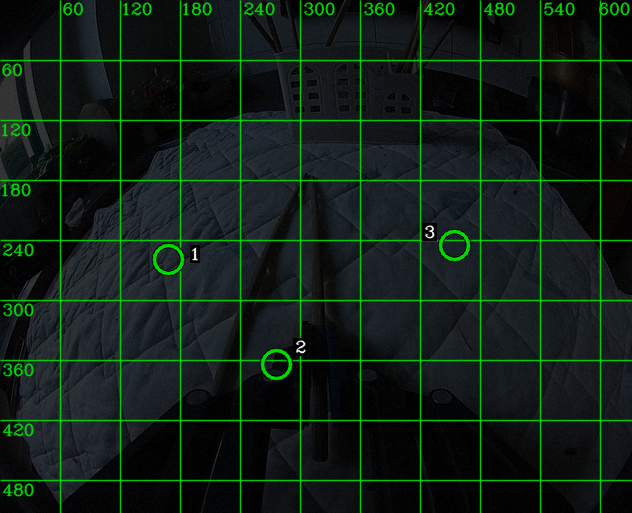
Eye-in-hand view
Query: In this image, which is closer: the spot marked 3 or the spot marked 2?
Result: The spot marked 2.
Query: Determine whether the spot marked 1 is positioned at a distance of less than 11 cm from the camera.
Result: No.
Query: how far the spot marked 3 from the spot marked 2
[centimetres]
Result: 15.5 cm.
